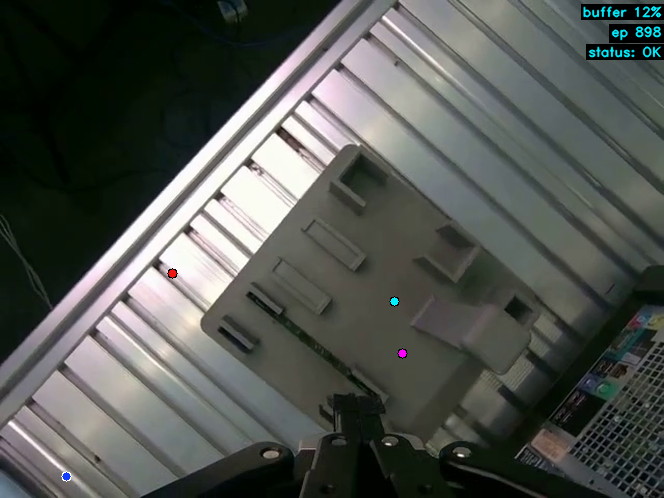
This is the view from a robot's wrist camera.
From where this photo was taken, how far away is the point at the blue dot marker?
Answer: Around 34.6 centimetres.
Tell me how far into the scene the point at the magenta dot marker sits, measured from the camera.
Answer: Around 35.2 centimetres.
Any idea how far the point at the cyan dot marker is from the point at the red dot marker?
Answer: Around 19.4 centimetres.
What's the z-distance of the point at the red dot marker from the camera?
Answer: Around 35.8 centimetres.
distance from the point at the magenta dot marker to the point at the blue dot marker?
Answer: Around 30.5 centimetres.
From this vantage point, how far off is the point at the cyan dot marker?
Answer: Around 35.3 centimetres.
